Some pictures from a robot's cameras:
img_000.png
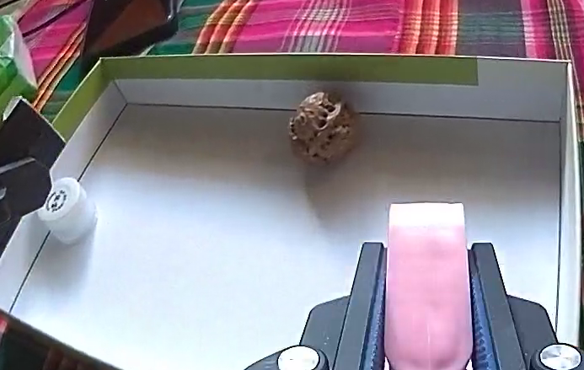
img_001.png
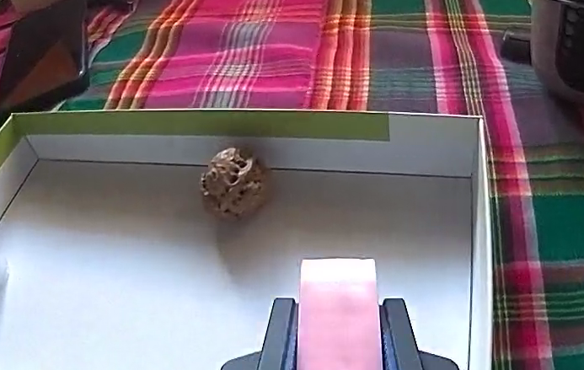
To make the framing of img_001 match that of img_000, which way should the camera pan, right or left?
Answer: left
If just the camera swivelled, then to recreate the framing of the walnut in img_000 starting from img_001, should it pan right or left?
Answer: left
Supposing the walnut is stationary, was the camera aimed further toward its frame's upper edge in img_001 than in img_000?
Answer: yes
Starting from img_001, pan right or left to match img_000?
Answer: left
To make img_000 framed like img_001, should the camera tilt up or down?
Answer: up
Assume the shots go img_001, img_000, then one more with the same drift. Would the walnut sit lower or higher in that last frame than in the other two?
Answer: higher
